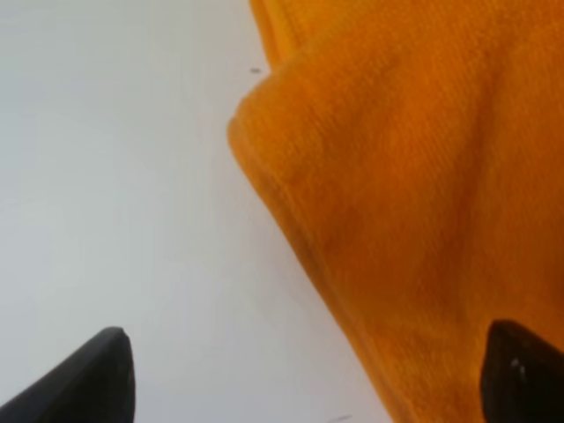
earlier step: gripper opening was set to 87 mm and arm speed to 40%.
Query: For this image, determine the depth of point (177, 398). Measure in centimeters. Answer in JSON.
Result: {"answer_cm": 19.4}
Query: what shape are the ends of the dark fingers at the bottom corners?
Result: rounded
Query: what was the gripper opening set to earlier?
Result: it was set to 87 mm.
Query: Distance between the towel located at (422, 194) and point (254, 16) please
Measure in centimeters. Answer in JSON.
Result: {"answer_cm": 7.5}
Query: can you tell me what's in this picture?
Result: an orange cloth, maybe a towel, lies on a plain pale grey surface, with two dark gripper tips poking in at the bottom corners.
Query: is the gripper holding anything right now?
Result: no, its fingers look open and there's nothing gripped between them.
